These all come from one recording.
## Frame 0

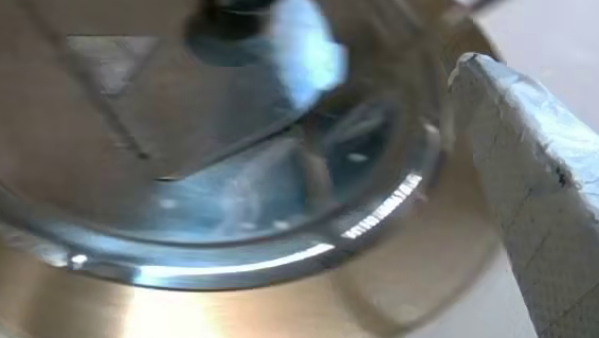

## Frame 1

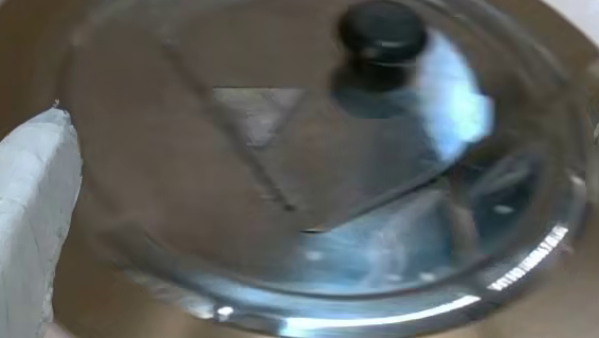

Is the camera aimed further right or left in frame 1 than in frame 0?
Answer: Left
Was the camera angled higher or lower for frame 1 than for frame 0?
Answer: Higher
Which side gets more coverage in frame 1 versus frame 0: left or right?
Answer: Left
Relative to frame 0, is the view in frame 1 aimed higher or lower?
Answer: Higher
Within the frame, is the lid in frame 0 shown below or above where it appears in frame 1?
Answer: Above
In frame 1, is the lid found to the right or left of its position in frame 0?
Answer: Right
